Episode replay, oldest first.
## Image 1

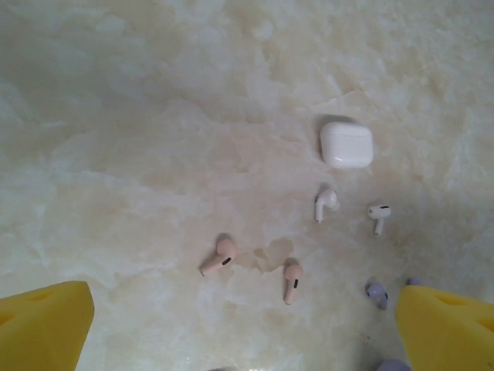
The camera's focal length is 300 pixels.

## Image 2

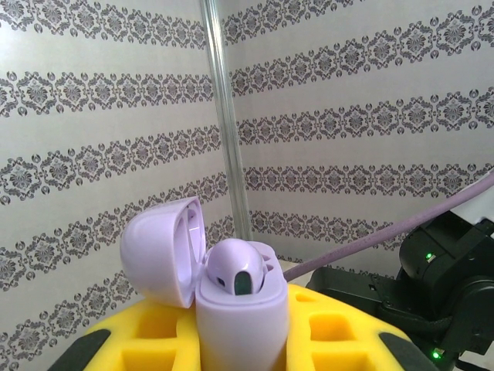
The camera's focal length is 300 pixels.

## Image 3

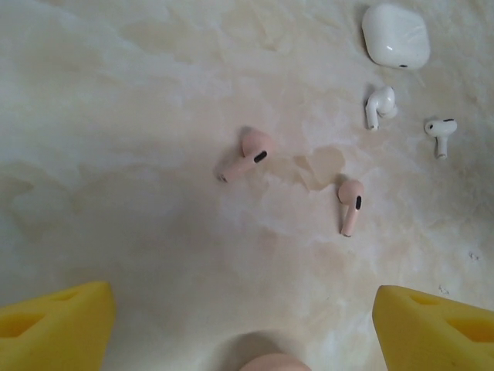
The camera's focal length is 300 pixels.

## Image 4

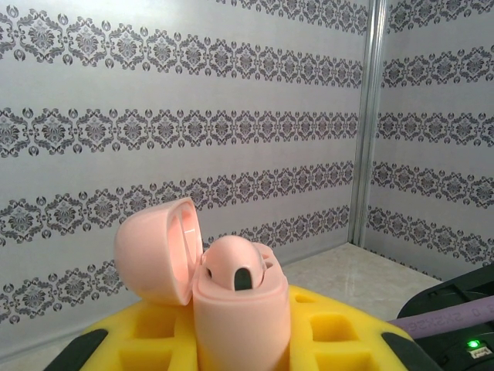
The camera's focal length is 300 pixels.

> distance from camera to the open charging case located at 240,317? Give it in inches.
It's about 2.2 inches away.
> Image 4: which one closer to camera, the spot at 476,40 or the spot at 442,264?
Should be the spot at 476,40.
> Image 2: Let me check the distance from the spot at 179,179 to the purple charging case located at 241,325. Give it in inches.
About 28.4 inches apart.
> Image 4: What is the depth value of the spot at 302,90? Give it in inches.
Maybe 28.5 inches.
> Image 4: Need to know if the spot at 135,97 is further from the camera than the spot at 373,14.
No.
